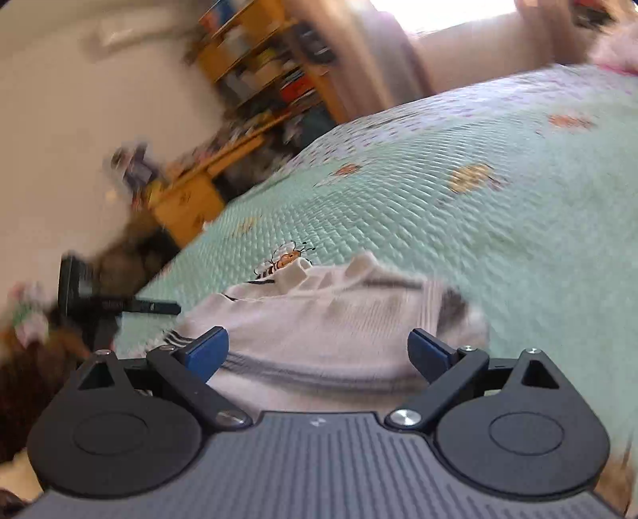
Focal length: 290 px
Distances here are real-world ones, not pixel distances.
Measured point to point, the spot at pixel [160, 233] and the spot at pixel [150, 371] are 4.9 feet apart.
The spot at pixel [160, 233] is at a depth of 4.5 feet.
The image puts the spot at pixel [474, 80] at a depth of 5.6 feet.
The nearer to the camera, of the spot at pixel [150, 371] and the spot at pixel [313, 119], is the spot at pixel [150, 371].
